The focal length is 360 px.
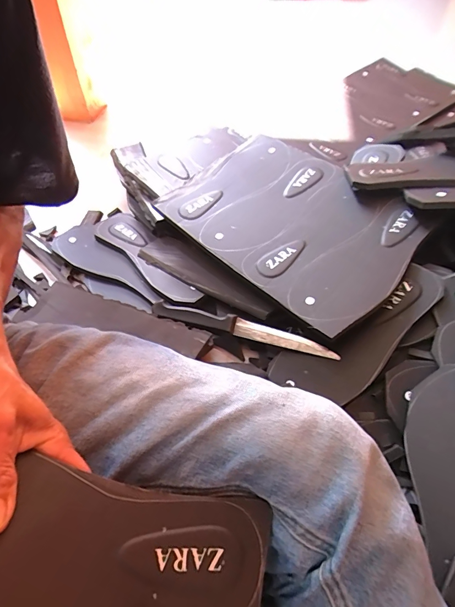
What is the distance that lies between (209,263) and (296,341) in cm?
18.4

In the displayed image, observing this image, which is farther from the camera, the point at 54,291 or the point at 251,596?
the point at 54,291

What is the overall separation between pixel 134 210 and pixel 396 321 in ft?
1.56

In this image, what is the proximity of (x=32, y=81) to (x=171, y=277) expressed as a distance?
31.6 centimetres

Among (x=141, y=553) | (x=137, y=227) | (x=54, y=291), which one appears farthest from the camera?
(x=137, y=227)

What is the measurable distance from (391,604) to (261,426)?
14.2 cm

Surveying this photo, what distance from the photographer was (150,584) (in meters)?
0.22

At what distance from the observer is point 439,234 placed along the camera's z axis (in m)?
0.46

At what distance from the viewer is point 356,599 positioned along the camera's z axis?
23.4 cm

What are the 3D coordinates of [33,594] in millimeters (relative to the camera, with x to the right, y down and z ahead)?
(-107, 160, 197)

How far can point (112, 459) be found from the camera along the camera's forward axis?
274 mm

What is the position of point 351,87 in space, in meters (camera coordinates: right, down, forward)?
(0.289, -0.503, 0.835)

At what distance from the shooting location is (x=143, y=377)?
0.30 m

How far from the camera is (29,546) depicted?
0.21 metres

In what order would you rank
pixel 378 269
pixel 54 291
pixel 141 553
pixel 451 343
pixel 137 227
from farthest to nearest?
1. pixel 137 227
2. pixel 54 291
3. pixel 378 269
4. pixel 451 343
5. pixel 141 553

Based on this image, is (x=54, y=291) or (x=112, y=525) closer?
(x=112, y=525)

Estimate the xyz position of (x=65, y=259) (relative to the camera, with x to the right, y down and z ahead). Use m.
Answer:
(-0.263, -0.072, 0.581)

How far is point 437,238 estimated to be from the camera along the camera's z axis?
18.14 inches

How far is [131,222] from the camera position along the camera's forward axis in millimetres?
632

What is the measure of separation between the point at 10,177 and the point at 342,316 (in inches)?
14.41

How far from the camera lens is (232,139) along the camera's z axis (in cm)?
71.0

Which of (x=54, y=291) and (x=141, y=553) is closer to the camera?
(x=141, y=553)

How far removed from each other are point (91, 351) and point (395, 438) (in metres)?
0.33
